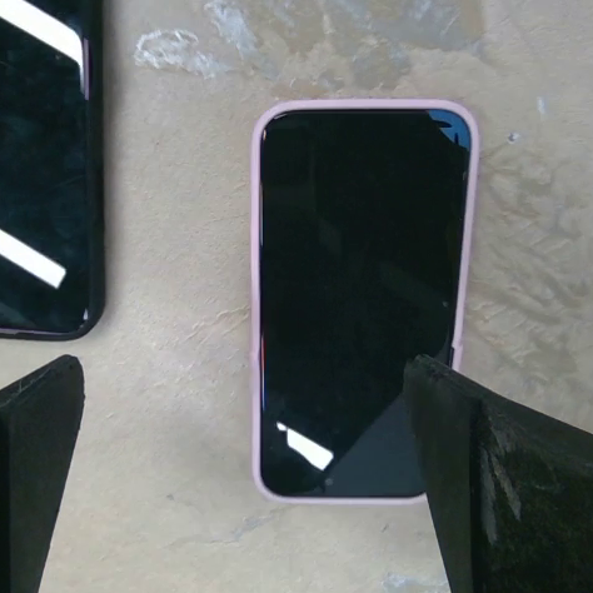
Query: Please check if the phone's width goes beyond 20 cm. Return a boolean.
Result: false
Query: I'd like the real length of the phone, please. (Unit: centimeters) Leave out the unit.
Result: 14.9
Query: How far back from the lens is the phone? (Unit: centimeters) Leave out the unit.
Result: 19.0
